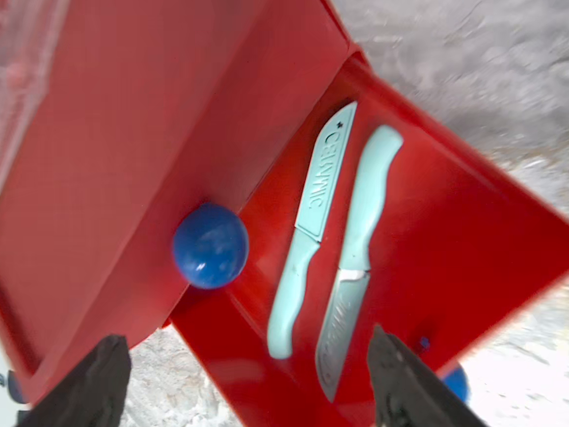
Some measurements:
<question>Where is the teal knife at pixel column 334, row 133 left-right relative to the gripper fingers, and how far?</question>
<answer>Right by 2.1in.</answer>
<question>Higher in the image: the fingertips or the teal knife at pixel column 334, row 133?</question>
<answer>The teal knife at pixel column 334, row 133.</answer>
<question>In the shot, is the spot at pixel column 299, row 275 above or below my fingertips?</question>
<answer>Above.</answer>
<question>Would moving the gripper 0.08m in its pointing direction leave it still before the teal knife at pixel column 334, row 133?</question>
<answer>Yes.</answer>
